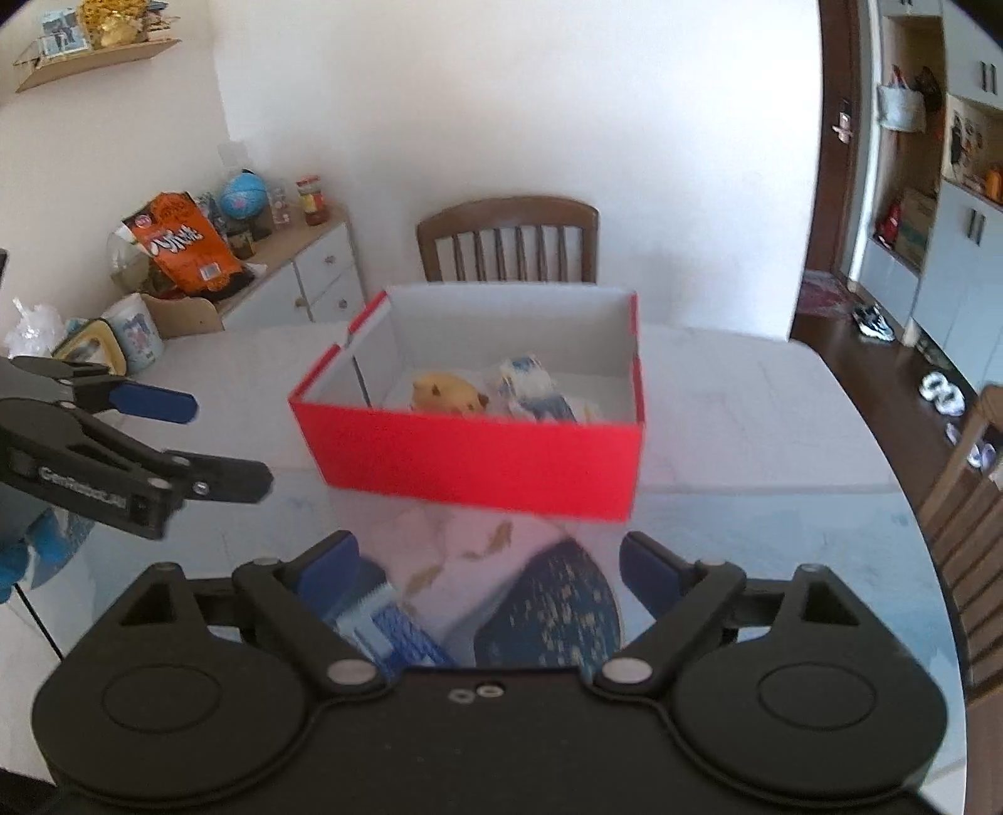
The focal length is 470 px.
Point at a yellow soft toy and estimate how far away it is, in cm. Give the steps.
Pixel: (440, 392)
Opposite edges: (413, 392), (484, 395)
Apparent size = √((484 − 413)² + (395 − 392)²) = 71 px
Real size ≈ 7.0 cm
Depth = focal length × real size / apparent size = 470 × 7.0 / 71 = 46.3 cm
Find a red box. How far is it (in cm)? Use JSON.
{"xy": [363, 434], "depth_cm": 35.2}
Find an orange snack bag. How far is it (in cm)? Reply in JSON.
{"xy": [172, 227], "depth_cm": 62.8}
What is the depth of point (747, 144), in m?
0.860
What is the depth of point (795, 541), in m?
0.322
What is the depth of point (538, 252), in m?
1.137
